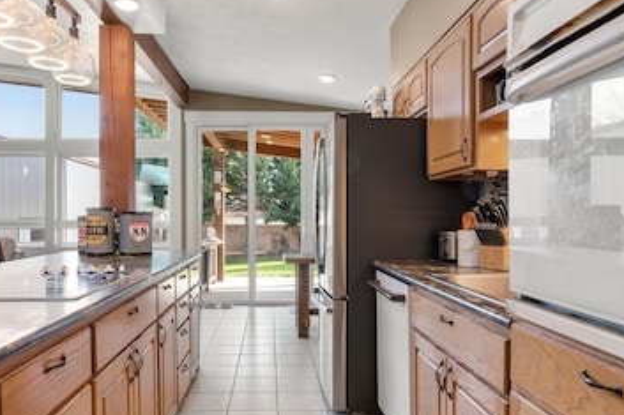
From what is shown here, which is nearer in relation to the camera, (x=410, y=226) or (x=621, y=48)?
(x=621, y=48)

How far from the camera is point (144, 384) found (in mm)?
1810

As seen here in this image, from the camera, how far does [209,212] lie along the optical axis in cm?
627

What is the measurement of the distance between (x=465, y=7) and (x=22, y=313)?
2.14 meters

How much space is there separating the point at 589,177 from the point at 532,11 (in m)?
0.43

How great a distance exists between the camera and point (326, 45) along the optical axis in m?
4.35

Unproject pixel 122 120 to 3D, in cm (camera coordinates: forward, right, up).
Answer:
(336, -130, 58)

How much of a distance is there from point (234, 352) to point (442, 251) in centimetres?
207

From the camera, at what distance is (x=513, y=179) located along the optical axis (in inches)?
46.2

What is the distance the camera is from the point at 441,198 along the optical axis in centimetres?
271

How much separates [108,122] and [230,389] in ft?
6.45

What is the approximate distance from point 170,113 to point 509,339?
18.5 feet

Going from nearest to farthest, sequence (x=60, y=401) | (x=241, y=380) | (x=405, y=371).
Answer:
(x=60, y=401) → (x=405, y=371) → (x=241, y=380)

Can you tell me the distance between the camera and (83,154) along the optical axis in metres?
6.04

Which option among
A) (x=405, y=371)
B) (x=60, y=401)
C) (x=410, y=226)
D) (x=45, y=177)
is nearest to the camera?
(x=60, y=401)

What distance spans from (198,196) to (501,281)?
185 inches

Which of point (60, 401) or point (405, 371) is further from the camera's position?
point (405, 371)

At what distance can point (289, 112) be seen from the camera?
20.6 ft

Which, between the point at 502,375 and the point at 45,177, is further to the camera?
the point at 45,177

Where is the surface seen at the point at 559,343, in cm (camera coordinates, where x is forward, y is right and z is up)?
(97, 48, -27)

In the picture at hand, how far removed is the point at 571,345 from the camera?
94cm

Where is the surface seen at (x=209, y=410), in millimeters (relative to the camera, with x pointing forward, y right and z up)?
(2681, -580, -1148)

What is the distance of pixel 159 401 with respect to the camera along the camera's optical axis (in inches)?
81.4
